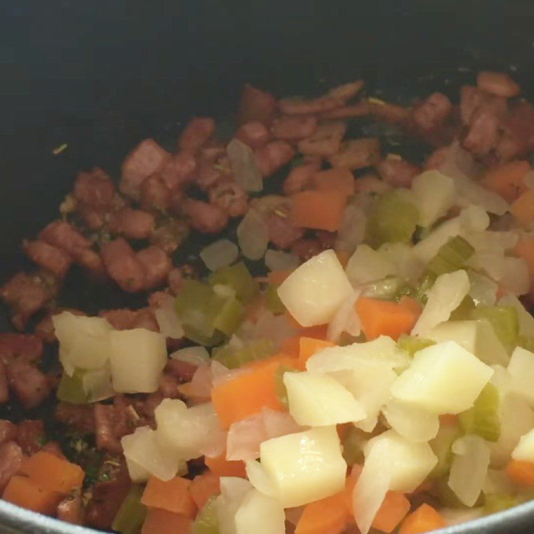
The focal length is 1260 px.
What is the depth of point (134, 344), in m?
0.237
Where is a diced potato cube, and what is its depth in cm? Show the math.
Location: (442, 378)
Edge pixels: (391, 389), (492, 370)
Span in pixels = sqrt((492 - 391)^2 + (389 - 370)^2) = 103 px
Real span: about 1.6 cm
Distance from the camera = focal length * real span / span in pixels = 1260 * 1.6 / 103 = 19.6 cm
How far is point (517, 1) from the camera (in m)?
0.237
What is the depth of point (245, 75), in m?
0.256
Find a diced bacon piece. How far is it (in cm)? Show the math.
Location: (141, 166)
Edge pixels: (123, 192), (157, 144)
Span in pixels = sqrt((157 - 123)^2 + (192 - 144)^2) = 59 px
Real span: about 1.2 cm
Distance from the camera = focal length * real span / span in pixels = 1260 * 1.2 / 59 = 25.6 cm
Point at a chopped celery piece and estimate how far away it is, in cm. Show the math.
Location: (243, 353)
Edge pixels: (213, 358), (276, 347)
Span in pixels = sqrt((276 - 213)^2 + (358 - 347)^2) = 64 px
Real span: about 1.2 cm
Distance from the camera = focal length * real span / span in pixels = 1260 * 1.2 / 64 = 23.6 cm
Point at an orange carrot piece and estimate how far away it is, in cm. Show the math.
Location: (247, 393)
Edge pixels: (217, 414), (292, 358)
Span in pixels = sqrt((292 - 217)^2 + (414 - 358)^2) = 94 px
Real span: about 1.6 cm
Distance from the camera = focal length * real span / span in pixels = 1260 * 1.6 / 94 = 21.4 cm
